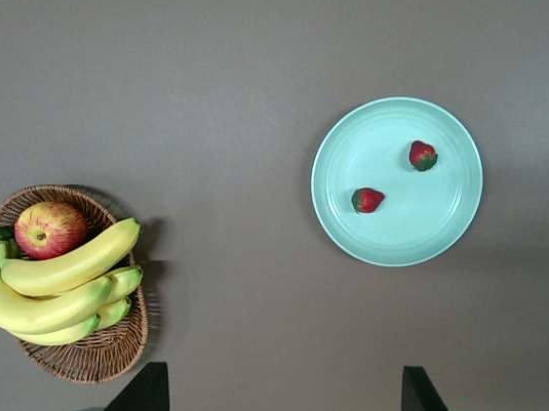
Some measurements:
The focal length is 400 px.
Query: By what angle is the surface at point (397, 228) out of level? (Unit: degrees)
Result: 4 deg
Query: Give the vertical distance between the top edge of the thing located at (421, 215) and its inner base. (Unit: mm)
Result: 16 mm
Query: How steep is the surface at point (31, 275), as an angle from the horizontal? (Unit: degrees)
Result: 22 deg
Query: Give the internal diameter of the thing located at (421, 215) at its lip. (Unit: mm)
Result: 188 mm
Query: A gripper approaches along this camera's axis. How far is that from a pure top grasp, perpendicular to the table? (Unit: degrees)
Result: 13 deg
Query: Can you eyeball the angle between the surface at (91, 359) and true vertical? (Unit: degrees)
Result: 61 deg
